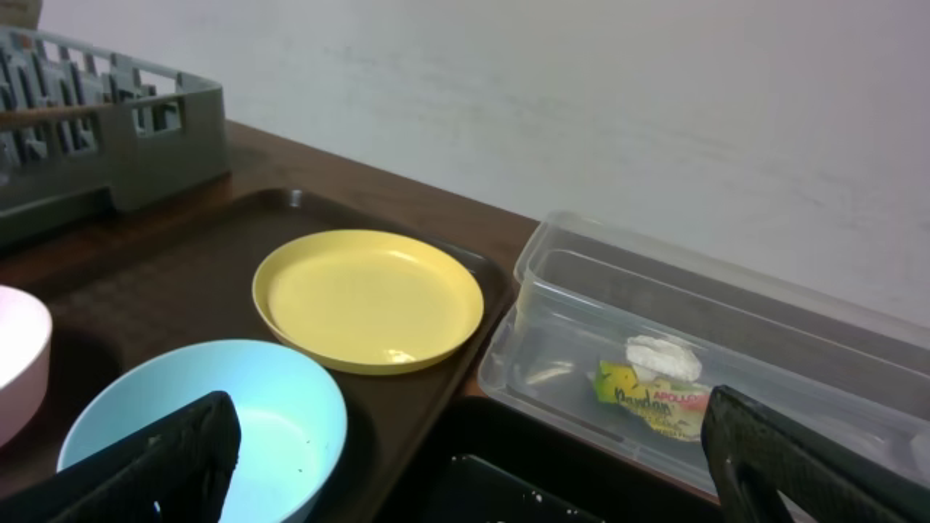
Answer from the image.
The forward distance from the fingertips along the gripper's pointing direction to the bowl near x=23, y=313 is 15 centimetres.
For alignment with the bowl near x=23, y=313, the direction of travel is left.
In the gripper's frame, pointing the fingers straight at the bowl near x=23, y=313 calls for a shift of 25 centimetres to the left and 6 centimetres down.
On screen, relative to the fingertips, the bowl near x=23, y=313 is higher.
